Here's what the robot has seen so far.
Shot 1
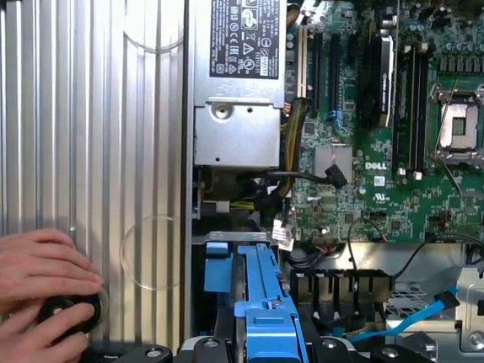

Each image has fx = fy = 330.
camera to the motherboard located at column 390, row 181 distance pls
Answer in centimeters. around 40.5cm
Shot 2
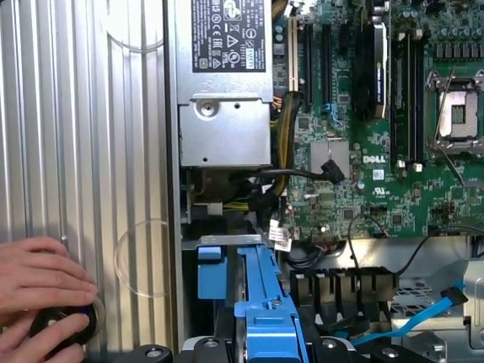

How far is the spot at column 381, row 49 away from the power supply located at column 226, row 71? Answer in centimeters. around 17.3cm
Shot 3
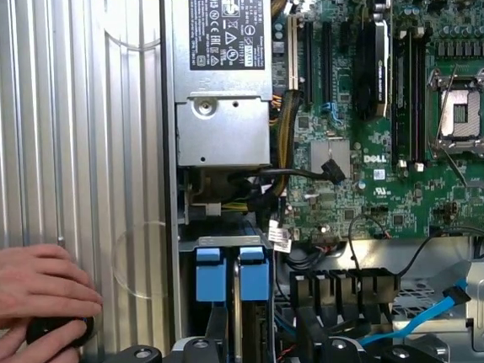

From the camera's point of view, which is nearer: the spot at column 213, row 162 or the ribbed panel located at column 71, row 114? the spot at column 213, row 162
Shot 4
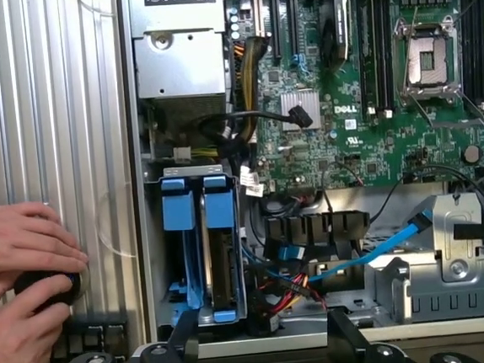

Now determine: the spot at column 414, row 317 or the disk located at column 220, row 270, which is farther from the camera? the spot at column 414, row 317
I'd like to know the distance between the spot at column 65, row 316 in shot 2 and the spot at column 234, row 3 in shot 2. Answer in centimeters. around 34.5cm
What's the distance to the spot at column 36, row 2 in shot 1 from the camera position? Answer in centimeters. around 40.5cm
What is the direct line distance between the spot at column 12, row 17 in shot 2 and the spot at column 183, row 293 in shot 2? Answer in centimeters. around 39.1cm
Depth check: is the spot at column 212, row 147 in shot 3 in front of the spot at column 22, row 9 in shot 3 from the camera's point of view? yep
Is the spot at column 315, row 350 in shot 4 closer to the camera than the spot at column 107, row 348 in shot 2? yep
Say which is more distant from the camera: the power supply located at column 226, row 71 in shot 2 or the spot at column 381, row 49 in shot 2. the spot at column 381, row 49 in shot 2
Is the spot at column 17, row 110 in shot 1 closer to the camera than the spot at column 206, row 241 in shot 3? nope
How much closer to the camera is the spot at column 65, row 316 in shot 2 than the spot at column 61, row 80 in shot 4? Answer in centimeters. 5.6cm
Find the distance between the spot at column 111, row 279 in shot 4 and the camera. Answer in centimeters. around 40.9cm
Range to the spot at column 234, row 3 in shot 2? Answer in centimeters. around 23.0cm
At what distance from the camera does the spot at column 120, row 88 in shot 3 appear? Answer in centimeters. around 39.2cm
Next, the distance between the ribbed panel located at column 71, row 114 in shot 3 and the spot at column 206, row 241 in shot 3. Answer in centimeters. around 26.3cm
